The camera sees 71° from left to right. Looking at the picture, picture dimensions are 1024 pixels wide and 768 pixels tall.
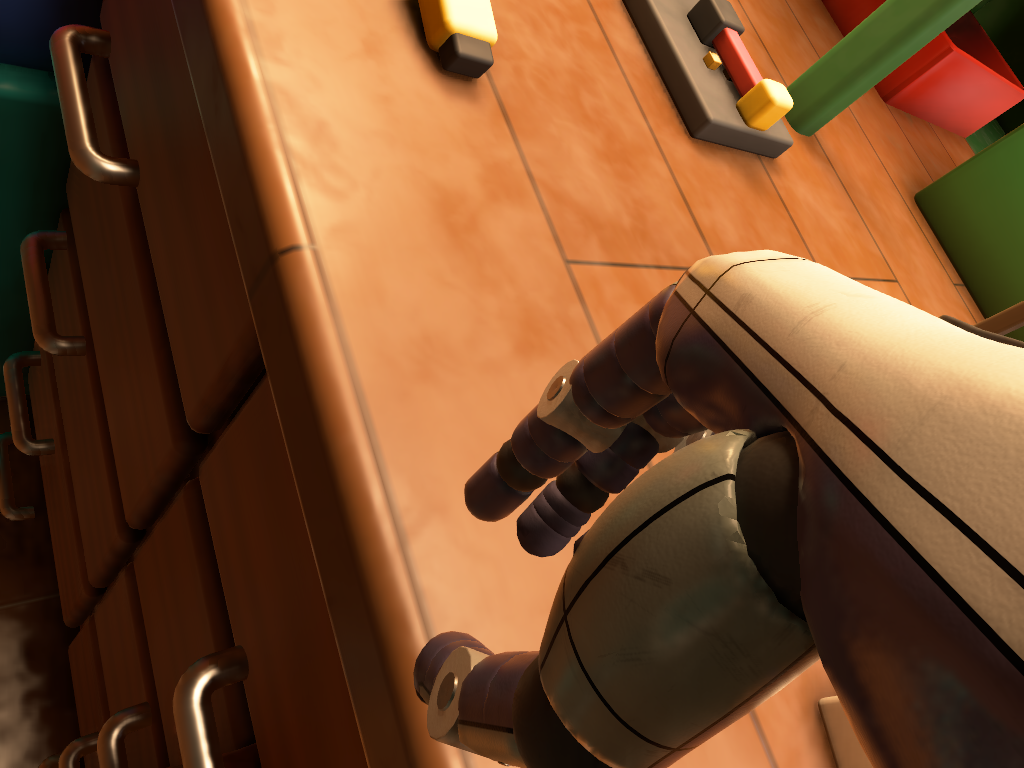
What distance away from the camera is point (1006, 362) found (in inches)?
2.68

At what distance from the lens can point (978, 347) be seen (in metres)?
0.07

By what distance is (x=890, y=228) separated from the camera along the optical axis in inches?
27.70

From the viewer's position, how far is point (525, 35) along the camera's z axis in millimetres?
460

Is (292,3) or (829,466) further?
(292,3)

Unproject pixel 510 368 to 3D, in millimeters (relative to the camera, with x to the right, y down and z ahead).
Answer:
(-1, -7, 319)

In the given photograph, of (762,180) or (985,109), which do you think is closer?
(762,180)

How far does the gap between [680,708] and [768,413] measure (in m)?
0.04

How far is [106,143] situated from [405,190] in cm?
38.4

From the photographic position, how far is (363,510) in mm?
251

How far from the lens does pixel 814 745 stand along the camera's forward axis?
32.4cm

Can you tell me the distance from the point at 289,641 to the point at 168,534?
0.21 metres

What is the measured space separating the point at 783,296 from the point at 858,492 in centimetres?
4.0

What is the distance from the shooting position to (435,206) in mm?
338

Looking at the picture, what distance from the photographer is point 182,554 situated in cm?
49.4

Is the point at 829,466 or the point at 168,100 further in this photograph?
the point at 168,100

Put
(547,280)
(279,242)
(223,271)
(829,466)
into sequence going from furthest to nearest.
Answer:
(223,271) → (547,280) → (279,242) → (829,466)

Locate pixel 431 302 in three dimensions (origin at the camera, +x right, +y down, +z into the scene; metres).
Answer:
(-0.035, -0.035, 0.310)

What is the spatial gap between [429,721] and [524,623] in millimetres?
135

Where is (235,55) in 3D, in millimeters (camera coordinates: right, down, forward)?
(-119, -142, 311)

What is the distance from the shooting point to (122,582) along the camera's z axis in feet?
2.11

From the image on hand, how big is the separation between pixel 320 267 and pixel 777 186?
436 mm

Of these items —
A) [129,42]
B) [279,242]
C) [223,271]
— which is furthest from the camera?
[129,42]
